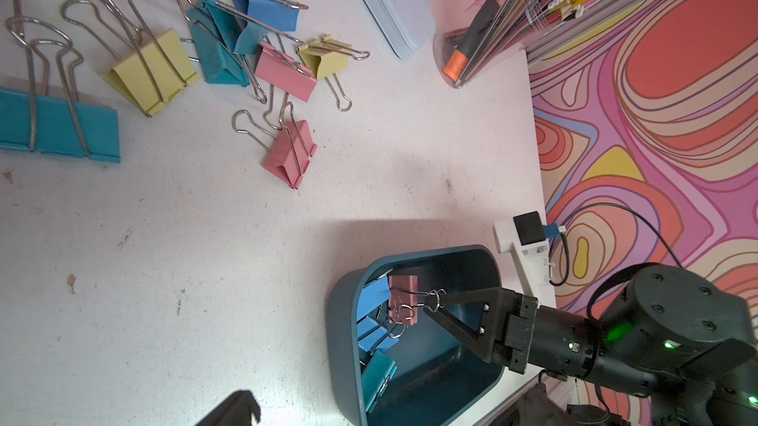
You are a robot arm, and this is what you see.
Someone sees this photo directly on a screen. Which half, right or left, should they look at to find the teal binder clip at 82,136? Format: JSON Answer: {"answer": "left"}
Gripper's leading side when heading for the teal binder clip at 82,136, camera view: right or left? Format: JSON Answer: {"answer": "left"}
